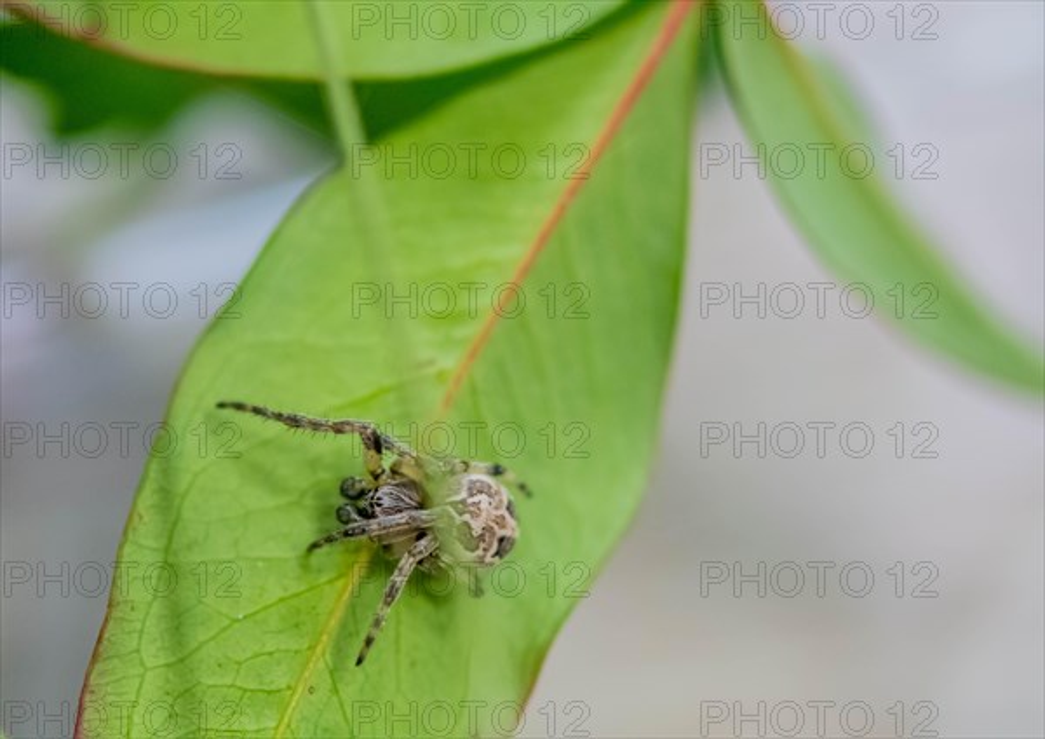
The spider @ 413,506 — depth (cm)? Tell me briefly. 9.2 centimeters, roughly.
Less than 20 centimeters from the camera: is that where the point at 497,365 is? Yes
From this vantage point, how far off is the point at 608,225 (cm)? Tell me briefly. 9.4 centimeters from the camera.
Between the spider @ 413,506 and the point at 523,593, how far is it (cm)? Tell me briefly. Roughly 0.7 centimeters.
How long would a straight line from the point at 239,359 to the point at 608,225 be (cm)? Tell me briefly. They're about 2.1 centimeters apart.
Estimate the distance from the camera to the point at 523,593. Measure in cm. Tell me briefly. 9.1 centimeters, roughly.
